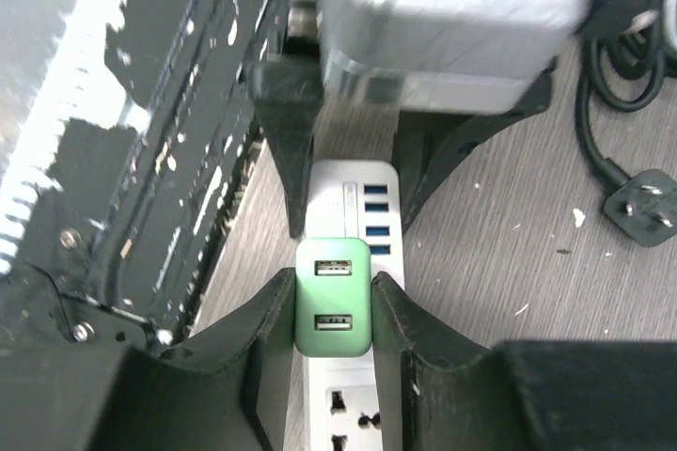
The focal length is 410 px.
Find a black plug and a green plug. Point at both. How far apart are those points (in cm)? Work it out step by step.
Black plug: pixel (653, 207), depth ~ 21.2 cm
Green plug: pixel (332, 258), depth ~ 13.6 cm
Offset in the image plane ~ 16.9 cm
Depth offset = 21.2 - 13.6 = 7.6 cm
Distance = sqrt(offset in the image plane**2 + depth offset**2) = sqrt(16.9**2 + 7.6**2) = 18.5 cm
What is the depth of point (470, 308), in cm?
23.4
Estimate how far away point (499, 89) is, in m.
0.078
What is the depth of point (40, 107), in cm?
24.2
